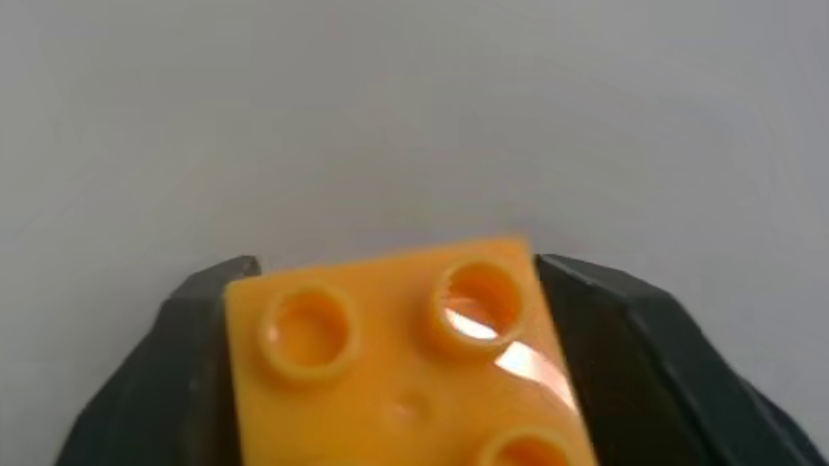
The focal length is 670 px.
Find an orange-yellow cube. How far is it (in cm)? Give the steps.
Pixel: (419, 461)
Edges: (245, 458), (572, 398)
Apparent size = √((572 − 245)² + (458 − 398)²) = 332 px
Physical size ≈ 3.4 cm
Depth = focal length × physical size ÷ apparent size = 670 × 3.4 ÷ 332 = 6.9 cm
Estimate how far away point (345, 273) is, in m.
0.07
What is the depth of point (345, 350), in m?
0.07
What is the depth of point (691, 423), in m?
0.06
